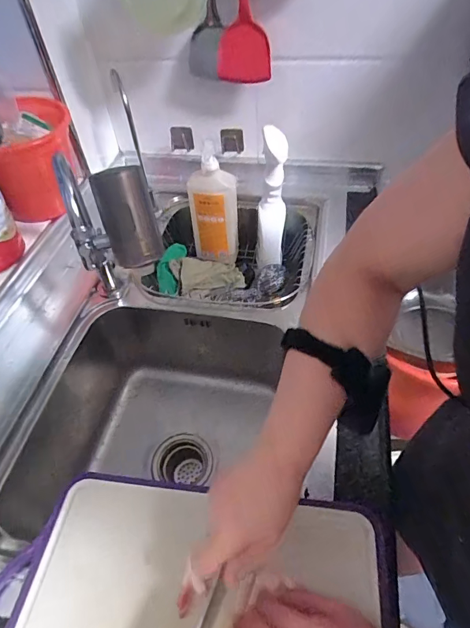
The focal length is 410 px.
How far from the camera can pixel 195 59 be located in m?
0.57

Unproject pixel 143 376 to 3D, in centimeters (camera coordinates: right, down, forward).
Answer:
(-17.3, 11.8, 78.1)

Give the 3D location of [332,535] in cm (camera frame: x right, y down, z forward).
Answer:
(10.3, 23.4, 43.6)

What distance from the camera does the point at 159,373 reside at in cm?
78.1

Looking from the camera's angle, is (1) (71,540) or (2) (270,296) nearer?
(1) (71,540)

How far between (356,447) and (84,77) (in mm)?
817

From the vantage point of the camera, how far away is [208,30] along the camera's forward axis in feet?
1.74

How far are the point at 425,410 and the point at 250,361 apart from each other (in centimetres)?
40.8

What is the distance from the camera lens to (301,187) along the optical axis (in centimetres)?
79.9

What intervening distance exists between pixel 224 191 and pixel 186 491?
18.25 inches

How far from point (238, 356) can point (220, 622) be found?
15.87 inches

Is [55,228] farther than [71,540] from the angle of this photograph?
Yes

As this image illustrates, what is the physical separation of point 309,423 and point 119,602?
27.8 cm

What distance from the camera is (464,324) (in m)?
0.31

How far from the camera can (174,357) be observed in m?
0.77

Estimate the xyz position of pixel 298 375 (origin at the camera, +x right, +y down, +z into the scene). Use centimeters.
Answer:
(5.7, 5.5, 36.8)

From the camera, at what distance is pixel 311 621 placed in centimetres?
34.7

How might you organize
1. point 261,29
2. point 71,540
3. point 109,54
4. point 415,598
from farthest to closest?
1. point 415,598
2. point 109,54
3. point 261,29
4. point 71,540

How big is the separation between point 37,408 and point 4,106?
1.371 ft

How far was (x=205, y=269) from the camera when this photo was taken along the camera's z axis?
78.4cm

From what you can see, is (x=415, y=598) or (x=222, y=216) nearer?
(x=222, y=216)

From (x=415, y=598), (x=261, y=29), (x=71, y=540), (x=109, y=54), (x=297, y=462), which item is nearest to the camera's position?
(x=297, y=462)

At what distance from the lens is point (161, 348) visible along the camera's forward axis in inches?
29.42
